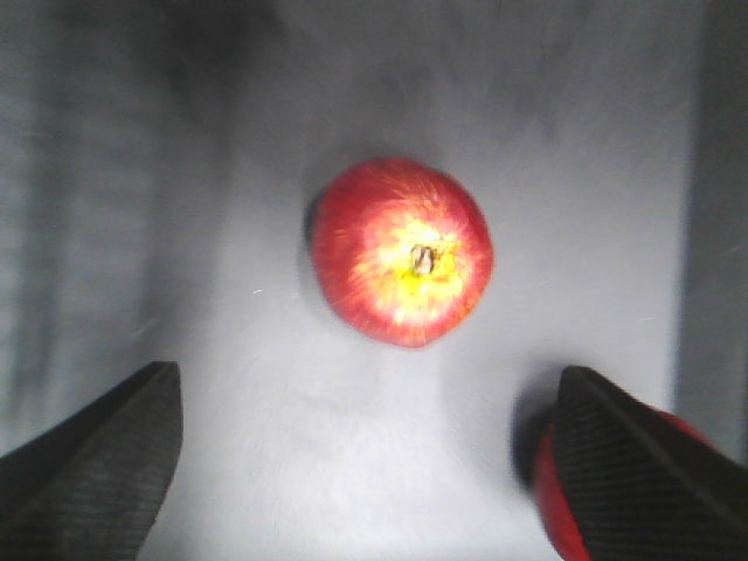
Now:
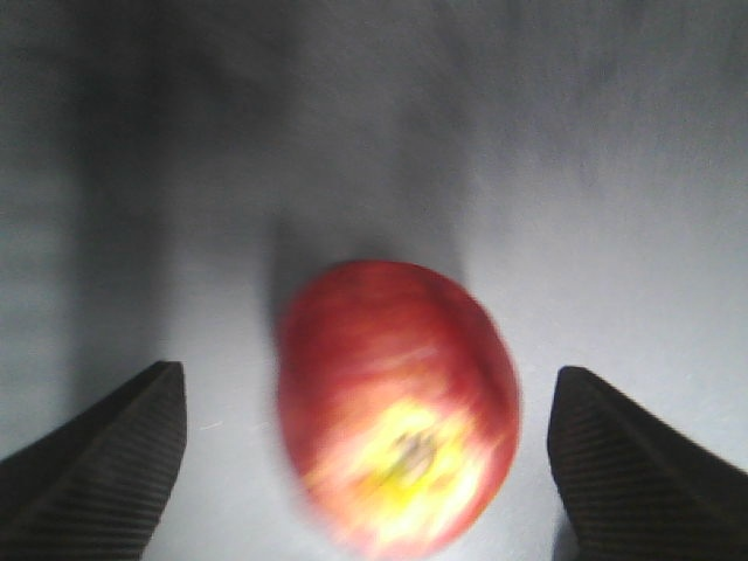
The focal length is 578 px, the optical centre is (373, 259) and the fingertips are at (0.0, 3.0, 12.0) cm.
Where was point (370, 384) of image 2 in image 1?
[393, 211]
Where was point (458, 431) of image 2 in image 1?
[452, 246]
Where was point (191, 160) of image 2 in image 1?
[257, 87]
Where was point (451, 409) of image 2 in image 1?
[448, 231]
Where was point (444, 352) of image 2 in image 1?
[443, 197]
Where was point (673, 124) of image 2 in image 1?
[612, 91]
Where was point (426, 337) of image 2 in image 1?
[430, 187]
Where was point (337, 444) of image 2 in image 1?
[369, 251]
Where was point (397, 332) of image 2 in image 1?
[411, 183]
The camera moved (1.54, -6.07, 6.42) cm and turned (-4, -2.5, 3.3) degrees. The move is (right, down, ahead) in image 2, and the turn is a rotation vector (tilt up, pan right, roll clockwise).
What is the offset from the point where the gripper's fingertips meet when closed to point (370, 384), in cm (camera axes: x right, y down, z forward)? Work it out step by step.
In image 1: (393, 211)
Lens distortion: small
With the camera's turn undone = (393, 211) rotated by (4, 2.5, -3.3) degrees = (415, 168)
Shift in y = 168 - 384 = -216 px
Pixels from centre = 168 - 259 = -91 px
Depth = (focal length · move down - pixels from centre · move ahead) / shift = (578 · (-6.07) - (-91) · 6.42) / (-216) = (-3508.46 - (-584.22)) / (-216) = -2924.24 / (-216) = 13.5 cm
Right of the camera = (x - centre x) · depth / focal length = (370 - 373) · 13.5 / 578 = -0.1 cm
Down from the camera = (y - centre y) · depth / focal length = (384 - 259) · 13.5 / 578 = 2.9 cm
Offset = (right, down, depth) - fingertips = (-0.1, 2.9, 13.5) - (0.0, 3.0, 12.0) = (-0.1, -0.1, 1.5) cm
Would closing now pinch that exact spot? maybe
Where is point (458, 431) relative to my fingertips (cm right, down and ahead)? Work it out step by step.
In image 1: (452, 246)
Lens distortion: small
With the camera's turn undone = (452, 246) rotated by (4, 2.5, -3.3) degrees = (476, 200)
Shift in y = 200 - 431 = -231 px
Pixels from centre = 200 - 259 = -59 px
Depth = (focal length · move down - pixels from centre · move ahead) / shift = (578 · (-6.07) - (-59) · 6.42) / (-231) = (-3508.46 - (-378.78)) / (-231) = -3129.68 / (-231) = 13.5 cm
Right of the camera = (x - centre x) · depth / focal length = (458 - 373) · 13.5 / 578 = 2.0 cm
Down from the camera = (y - centre y) · depth / focal length = (431 - 259) · 13.5 / 578 = 4.0 cm
Offset = (right, down, depth) - fingertips = (2.0, 4.0, 13.5) - (0.0, 3.0, 12.0) = (2.0, 1.0, 1.5) cm
Would closing now pinch that exact spot? maybe
